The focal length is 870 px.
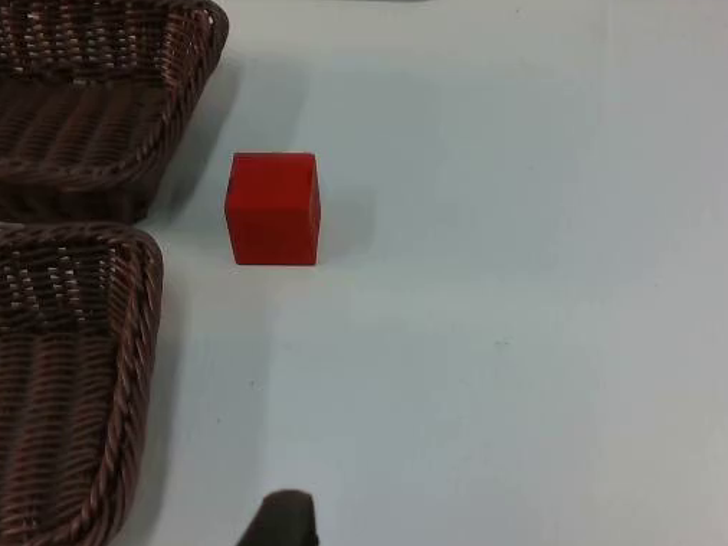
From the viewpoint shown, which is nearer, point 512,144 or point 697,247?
point 697,247

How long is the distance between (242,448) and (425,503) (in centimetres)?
9.8

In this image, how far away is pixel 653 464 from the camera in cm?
43.1

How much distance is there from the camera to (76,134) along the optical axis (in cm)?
60.0

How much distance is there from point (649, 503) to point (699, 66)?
14.28 inches

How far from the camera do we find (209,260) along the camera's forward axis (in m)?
0.538

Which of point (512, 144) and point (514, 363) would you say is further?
point (512, 144)

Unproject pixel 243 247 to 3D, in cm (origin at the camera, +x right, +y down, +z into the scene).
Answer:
(-7.2, -1.5, 52.3)

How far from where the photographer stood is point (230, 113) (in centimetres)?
63.6

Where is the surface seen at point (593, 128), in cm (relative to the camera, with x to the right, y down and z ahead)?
(15.6, -9.8, 60.7)

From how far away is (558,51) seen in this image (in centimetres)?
67.0

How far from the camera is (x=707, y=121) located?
0.607 metres

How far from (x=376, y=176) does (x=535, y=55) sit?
0.579 ft

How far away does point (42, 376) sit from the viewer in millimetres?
467

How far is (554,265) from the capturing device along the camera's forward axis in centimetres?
52.4

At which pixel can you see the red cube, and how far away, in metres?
(272, 206), 0.498 metres

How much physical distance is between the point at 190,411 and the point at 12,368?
10.0 cm

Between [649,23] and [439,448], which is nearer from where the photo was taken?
[439,448]
